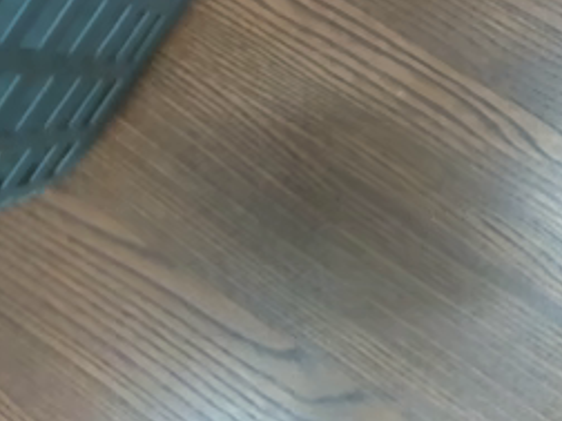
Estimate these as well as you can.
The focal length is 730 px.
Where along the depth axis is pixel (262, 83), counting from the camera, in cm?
36.9 cm

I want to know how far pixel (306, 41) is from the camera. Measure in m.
0.361 m

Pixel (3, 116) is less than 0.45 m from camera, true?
yes

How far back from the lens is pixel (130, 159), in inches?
15.3 in

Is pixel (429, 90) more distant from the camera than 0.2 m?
yes

